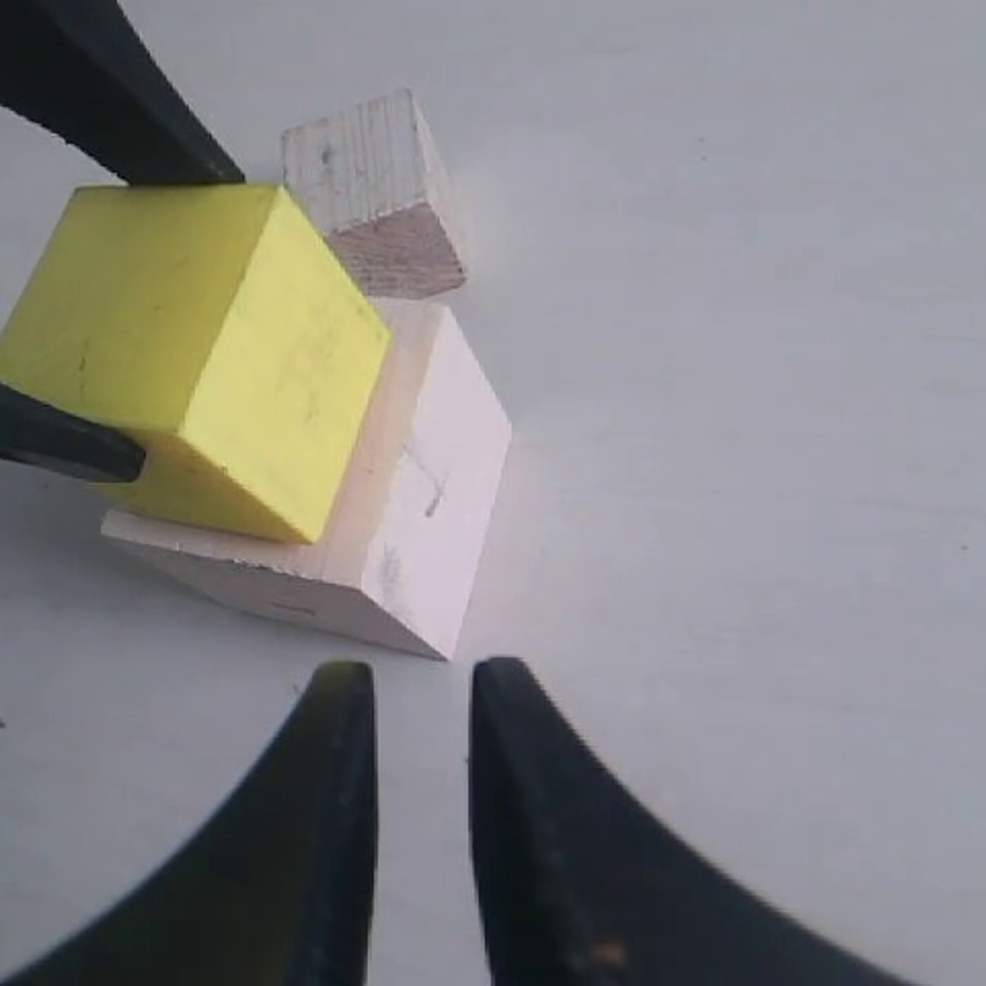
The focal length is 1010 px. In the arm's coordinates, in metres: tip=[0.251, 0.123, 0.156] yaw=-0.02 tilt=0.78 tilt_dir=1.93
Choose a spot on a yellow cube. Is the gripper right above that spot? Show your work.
Yellow cube: pixel (192, 319)
Spot straight below the gripper: (627, 798)
Error right in the image ~ -0.064 m
Error up in the image ~ 0.087 m
Image right, in the arm's axes = (cos(yaw), sin(yaw)) = (cos(-0.02), sin(-0.02)) = (1.000, -0.020)
Image up, in the arm's axes = (-sin(yaw), cos(yaw)) = (0.020, 1.000)
Move = error right * image right + error up * image up = -0.064 * (1.000, -0.020) + 0.087 * (0.020, 1.000) = (-0.062, 0.088) m
New position = tip + move = (0.251, 0.123) + (-0.062, 0.088) = (0.189, 0.211) m
Distance to move = sqrt((-0.062)**2 + 0.088**2) = 0.108 m
Lined up (within 0.02 m)? 0.108 >= 0.02, so no
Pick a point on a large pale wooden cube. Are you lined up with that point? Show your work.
Large pale wooden cube: pixel (387, 576)
Spot straight below the gripper: (627, 798)
Error right in the image ~ -0.049 m
Error up in the image ~ 0.051 m
Image right, in the arm's axes = (cos(yaw), sin(yaw)) = (cos(-0.02), sin(-0.02)) = (1.000, -0.020)
Image up, in the arm's axes = (-sin(yaw), cos(yaw)) = (0.020, 1.000)
Move = error right * image right + error up * image up = -0.049 * (1.000, -0.020) + 0.051 * (0.020, 1.000) = (-0.048, 0.052) m
New position = tip + move = (0.251, 0.123) + (-0.048, 0.052) = (0.203, 0.175) m
Distance to move = sqrt((-0.048)**2 + 0.052**2) = 0.071 m
Lined up (within 0.02 m)? 0.071 >= 0.02, so no
